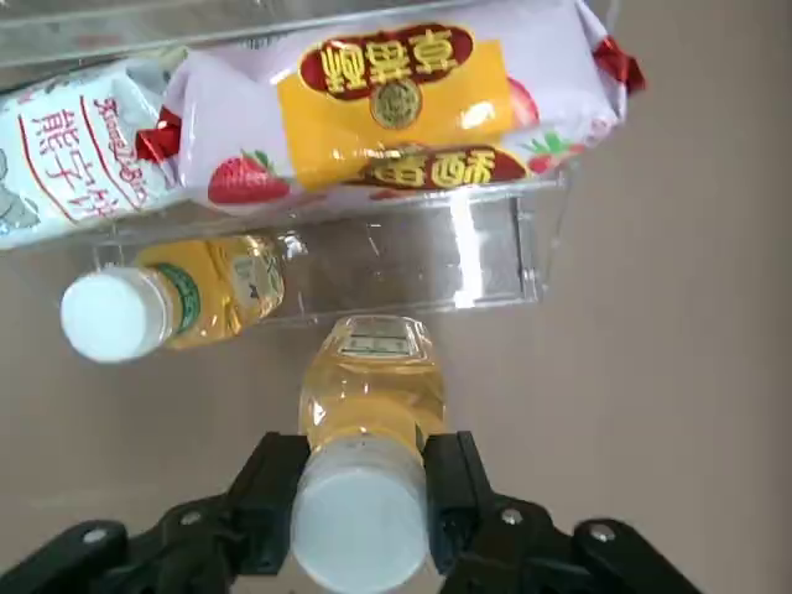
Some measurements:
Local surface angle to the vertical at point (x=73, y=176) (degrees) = 71
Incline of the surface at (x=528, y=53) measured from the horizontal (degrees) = 16
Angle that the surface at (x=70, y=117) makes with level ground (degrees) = 6
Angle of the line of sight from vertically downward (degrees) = 9
